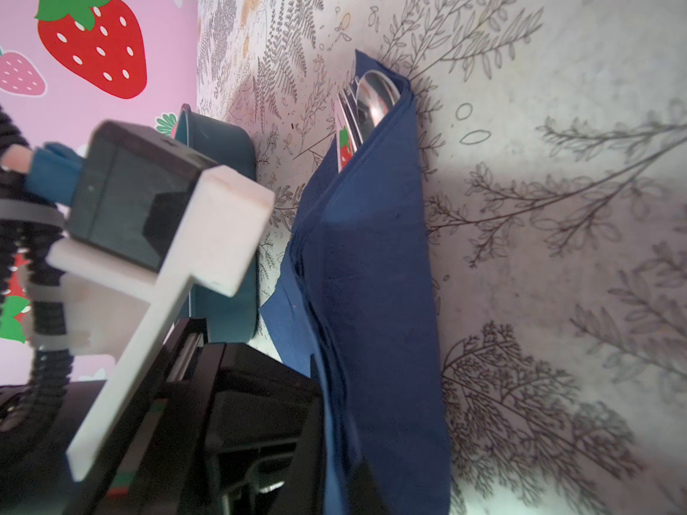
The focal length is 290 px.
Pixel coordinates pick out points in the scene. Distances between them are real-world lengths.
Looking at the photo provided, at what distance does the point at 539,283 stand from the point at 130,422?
135 mm

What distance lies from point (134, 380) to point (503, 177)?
128 mm

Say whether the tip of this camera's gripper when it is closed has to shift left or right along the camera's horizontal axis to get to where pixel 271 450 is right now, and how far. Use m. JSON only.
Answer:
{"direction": "left", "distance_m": 0.019}

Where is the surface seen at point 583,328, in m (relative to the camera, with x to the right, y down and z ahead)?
(0.066, 0.018, 0.084)

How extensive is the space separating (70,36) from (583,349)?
82.6cm

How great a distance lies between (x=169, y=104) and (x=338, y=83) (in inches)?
24.23

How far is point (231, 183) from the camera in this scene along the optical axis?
0.077m

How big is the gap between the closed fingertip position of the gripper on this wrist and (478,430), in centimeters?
5.8

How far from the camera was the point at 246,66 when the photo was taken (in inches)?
12.49

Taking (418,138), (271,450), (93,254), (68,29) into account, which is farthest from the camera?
(68,29)

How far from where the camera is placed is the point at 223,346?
0.410 feet

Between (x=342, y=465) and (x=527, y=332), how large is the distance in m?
0.068

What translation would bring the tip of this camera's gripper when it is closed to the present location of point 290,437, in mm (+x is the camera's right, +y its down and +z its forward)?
(-12, 9, 4)

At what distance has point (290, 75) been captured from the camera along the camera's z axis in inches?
9.05

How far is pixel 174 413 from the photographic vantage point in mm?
94

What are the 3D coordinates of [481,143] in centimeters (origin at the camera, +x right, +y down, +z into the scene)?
(4.9, -3.9, 10.6)

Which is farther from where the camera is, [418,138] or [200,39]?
[200,39]

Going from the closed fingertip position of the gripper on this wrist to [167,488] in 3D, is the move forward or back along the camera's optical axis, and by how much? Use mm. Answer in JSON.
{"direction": "back", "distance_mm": 22}

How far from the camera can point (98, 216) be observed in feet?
0.226

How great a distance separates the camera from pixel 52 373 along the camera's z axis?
8.6cm

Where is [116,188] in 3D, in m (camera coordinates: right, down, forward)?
(-0.056, -0.016, 0.068)

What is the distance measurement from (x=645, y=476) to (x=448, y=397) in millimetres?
54

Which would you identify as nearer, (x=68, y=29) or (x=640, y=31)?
(x=640, y=31)

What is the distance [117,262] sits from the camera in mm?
72

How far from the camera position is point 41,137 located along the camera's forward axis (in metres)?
0.499

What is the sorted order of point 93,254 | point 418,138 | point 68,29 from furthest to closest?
point 68,29 → point 418,138 → point 93,254

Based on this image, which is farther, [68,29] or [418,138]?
[68,29]
